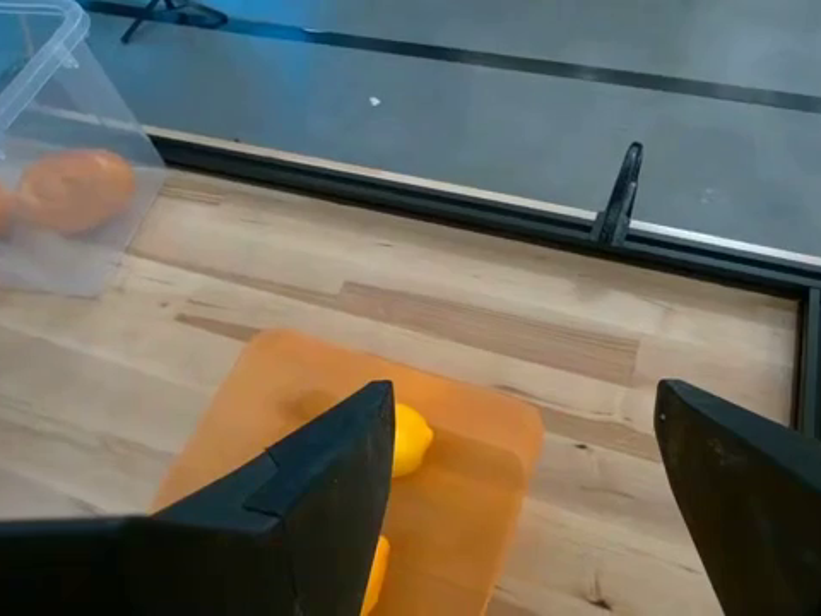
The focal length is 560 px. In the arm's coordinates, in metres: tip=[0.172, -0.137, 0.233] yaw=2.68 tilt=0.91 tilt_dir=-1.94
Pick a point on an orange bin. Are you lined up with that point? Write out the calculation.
Orange bin: pixel (457, 502)
Going straight down, the gripper lands at: (550, 562)
Offset right in the picture ≈ -0.055 m
Offset up in the picture ≈ 0.034 m
Picture right, in the arm's axes = (cos(yaw), sin(yaw)) = (cos(2.68), sin(2.68)) = (-0.895, 0.445)
Picture up, in the arm's axes = (-sin(yaw), cos(yaw)) = (-0.445, -0.895)
Move = offset right × picture right + offset up × picture up = -0.055 × (-0.895, 0.445) + 0.034 × (-0.445, -0.895) = (0.034, -0.055) m
Target = tip + move = (0.172, -0.137) + (0.034, -0.055) = (0.206, -0.192) m
Distance to move = √(0.034² + (-0.055)²) = 0.065 m
Lined up (within 0.02 m)? 0.065 ≥ 0.02, so no
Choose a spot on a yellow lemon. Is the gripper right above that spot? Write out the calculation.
Yellow lemon: pixel (411, 426)
Going straight down, the gripper lands at: (550, 562)
Offset right in the picture ≈ -0.078 m
Offset up in the picture ≈ 0.069 m
Picture right, in the arm's axes = (cos(yaw), sin(yaw)) = (cos(2.68), sin(2.68)) = (-0.895, 0.445)
Picture up, in the arm's axes = (-sin(yaw), cos(yaw)) = (-0.445, -0.895)
Move = offset right × picture right + offset up × picture up = -0.078 × (-0.895, 0.445) + 0.069 × (-0.445, -0.895) = (0.039, -0.096) m
Target = tip + move = (0.172, -0.137) + (0.039, -0.096) = (0.211, -0.233) m
Distance to move = √(0.039² + (-0.096)²) = 0.104 m
Lined up (within 0.02 m)? 0.104 ≥ 0.02, so no
